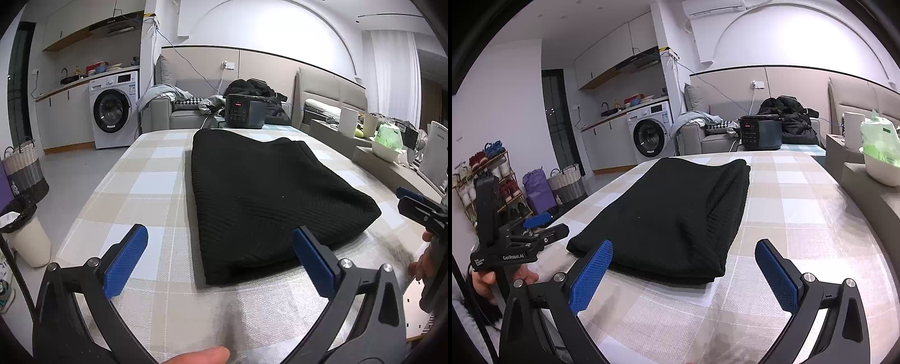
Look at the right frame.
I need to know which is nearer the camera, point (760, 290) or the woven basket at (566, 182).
point (760, 290)

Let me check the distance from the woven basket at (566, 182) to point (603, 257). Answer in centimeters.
about 163.6 centimeters

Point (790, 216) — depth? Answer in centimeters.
about 22.3 centimeters

